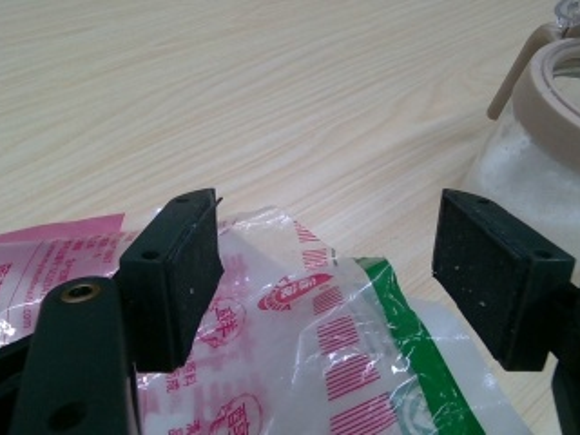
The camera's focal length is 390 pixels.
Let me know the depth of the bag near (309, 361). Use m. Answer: 0.119 meters
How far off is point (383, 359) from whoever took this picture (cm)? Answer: 12.0 centimeters
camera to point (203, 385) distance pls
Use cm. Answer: 13.2 centimeters
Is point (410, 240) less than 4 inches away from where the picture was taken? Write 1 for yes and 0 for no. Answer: 0
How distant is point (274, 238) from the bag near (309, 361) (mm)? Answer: 57 millimeters
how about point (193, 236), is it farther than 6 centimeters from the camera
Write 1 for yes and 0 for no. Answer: 1
